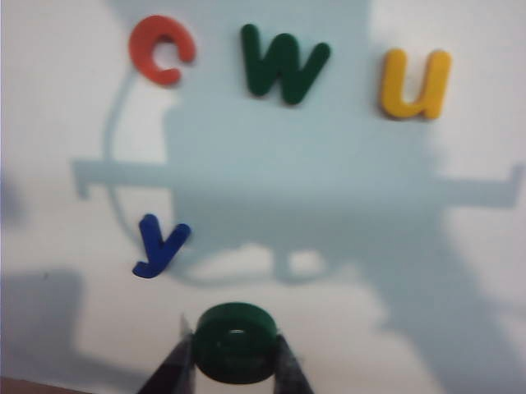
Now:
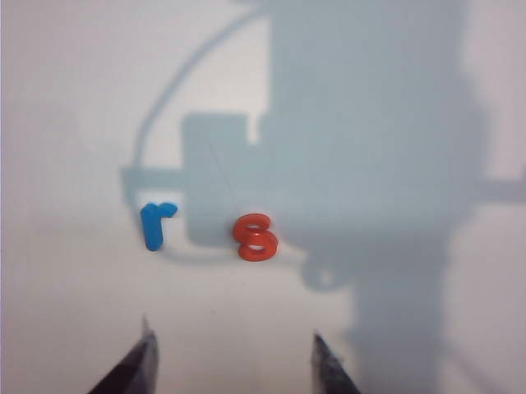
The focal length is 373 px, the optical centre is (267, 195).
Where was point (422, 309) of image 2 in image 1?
out of view
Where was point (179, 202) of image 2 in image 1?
out of view
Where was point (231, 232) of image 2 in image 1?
out of view
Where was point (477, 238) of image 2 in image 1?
out of view
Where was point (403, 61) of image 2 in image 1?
out of view
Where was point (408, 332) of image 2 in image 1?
out of view
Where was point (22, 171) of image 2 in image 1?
out of view
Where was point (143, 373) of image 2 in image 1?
on the gripper
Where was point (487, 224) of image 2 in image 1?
out of view
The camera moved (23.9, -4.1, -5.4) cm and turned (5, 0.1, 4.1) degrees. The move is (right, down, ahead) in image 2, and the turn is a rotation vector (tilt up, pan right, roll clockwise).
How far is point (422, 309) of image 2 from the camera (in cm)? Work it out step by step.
Same point in image 1: out of view, so can't triangulate
Depth by eye ≈ 18.9 cm
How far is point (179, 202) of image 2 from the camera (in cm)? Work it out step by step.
Same point in image 1: out of view, so can't triangulate
Depth by eye ≈ 18.1 cm
